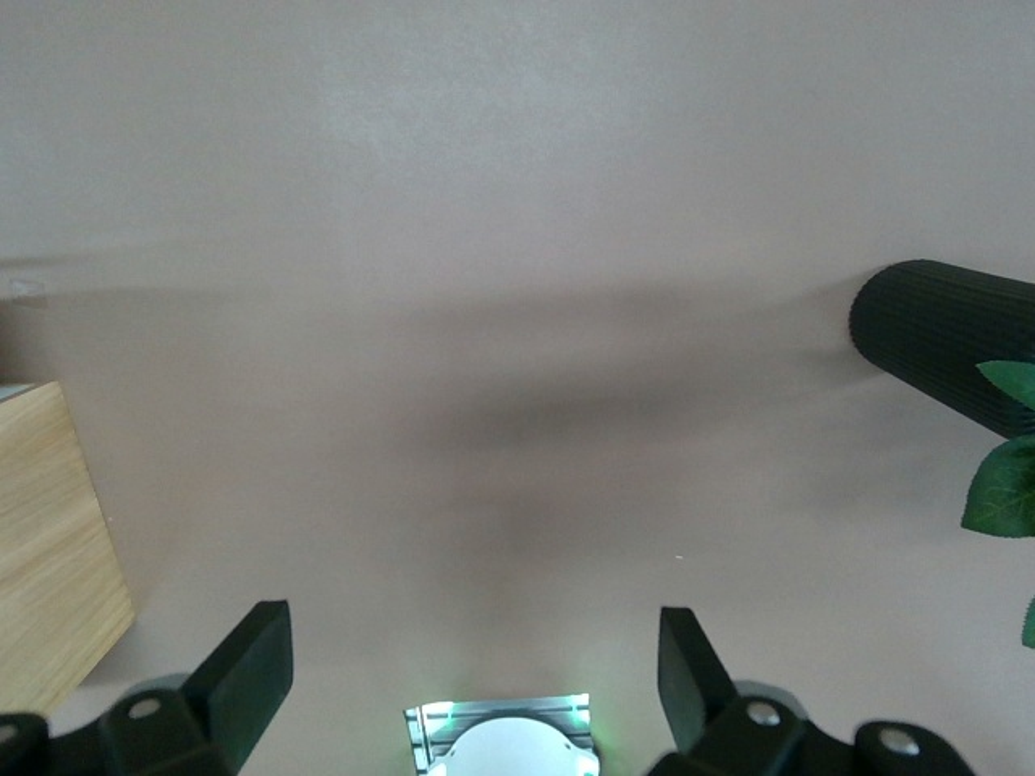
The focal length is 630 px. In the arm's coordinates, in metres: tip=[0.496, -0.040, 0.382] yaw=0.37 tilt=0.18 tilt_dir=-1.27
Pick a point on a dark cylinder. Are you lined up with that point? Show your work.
Dark cylinder: pixel (946, 340)
Where the gripper would land: (509, 328)
Error right in the image ≈ 0.282 m
Error up in the image ≈ 0.016 m
Image right, in the arm's axes = (cos(yaw), sin(yaw)) = (cos(0.37), sin(0.37)) = (0.932, 0.362)
Image up, in the arm's axes = (-sin(yaw), cos(yaw)) = (-0.362, 0.932)
Move = error right × image right + error up × image up = 0.282 × (0.932, 0.362) + 0.016 × (-0.362, 0.932) = (0.257, 0.117) m
Goal = tip + move = (0.496, -0.040) + (0.257, 0.117) = (0.753, 0.077) m
Distance to move = √(0.257² + 0.117²) = 0.282 m
Lined up (within 0.02 m)? 0.282 ≥ 0.02, so no
